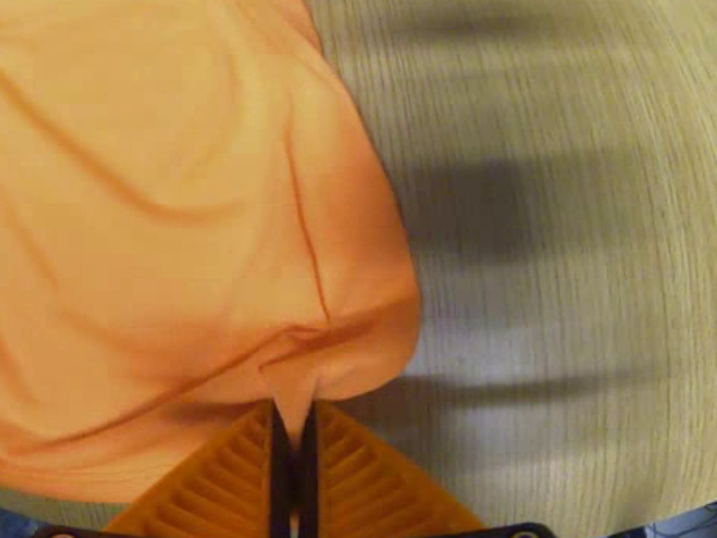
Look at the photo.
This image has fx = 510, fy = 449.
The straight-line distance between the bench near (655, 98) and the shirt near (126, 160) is 20.4 centimetres.
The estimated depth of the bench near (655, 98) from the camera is 15.5 centimetres.
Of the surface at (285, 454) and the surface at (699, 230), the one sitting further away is the surface at (699, 230).
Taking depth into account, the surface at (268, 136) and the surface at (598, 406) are 15.4 centimetres apart.
